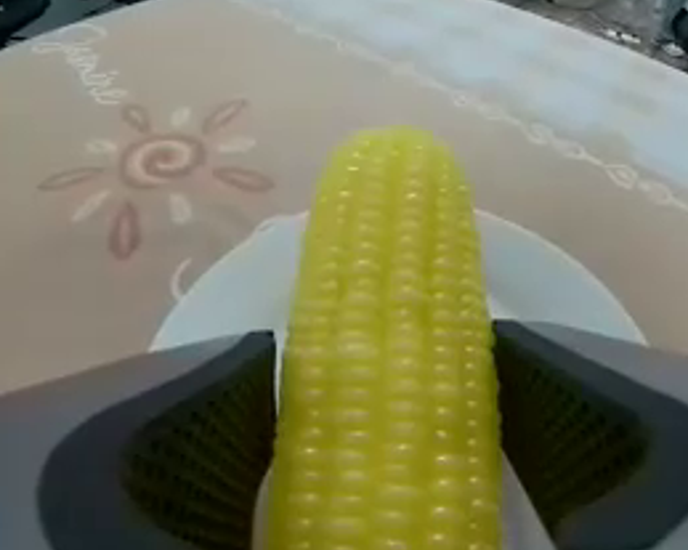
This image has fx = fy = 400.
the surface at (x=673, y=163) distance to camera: 7.3 in
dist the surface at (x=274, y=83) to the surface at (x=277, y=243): 5.3 in
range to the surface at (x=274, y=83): 9.1 in
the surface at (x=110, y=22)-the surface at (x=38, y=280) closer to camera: the surface at (x=38, y=280)
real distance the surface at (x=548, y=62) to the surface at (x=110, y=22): 15.5 in
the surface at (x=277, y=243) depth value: 6.0 in
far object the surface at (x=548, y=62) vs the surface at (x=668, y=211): the surface at (x=548, y=62)
